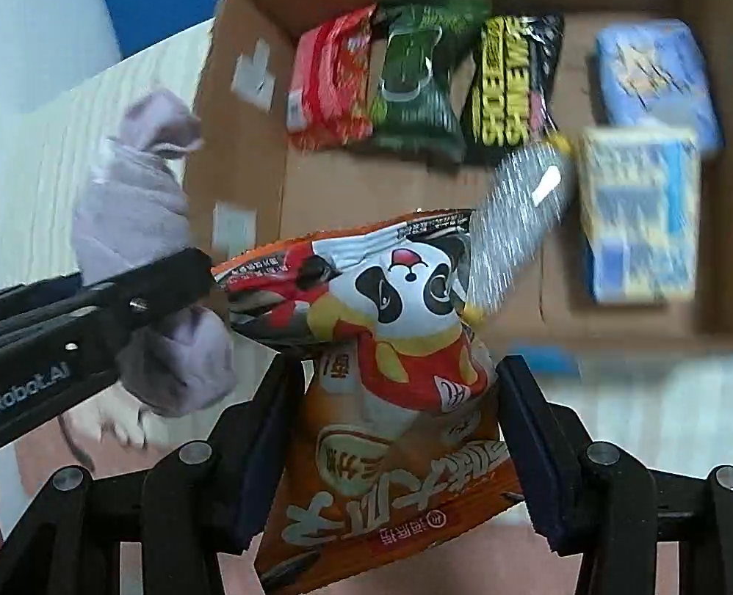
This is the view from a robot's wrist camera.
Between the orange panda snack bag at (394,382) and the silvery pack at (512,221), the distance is 16.7 cm.
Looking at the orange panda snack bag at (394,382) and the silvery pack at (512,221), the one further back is the silvery pack.
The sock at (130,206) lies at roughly 13.3 cm from the camera.
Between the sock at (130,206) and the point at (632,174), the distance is 21.5 cm.
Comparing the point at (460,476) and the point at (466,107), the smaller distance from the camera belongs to the point at (460,476).
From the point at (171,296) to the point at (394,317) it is 6.8 cm.
